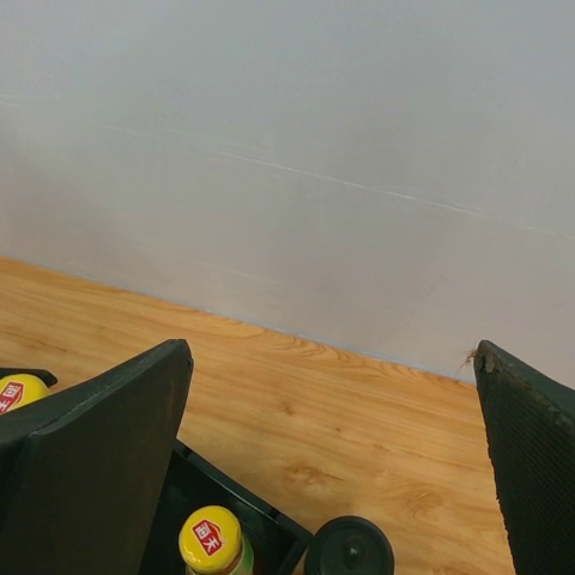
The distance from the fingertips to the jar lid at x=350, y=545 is 26.5 cm.
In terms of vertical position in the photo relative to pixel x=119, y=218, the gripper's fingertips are further down.
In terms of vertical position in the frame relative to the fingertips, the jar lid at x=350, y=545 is further down.
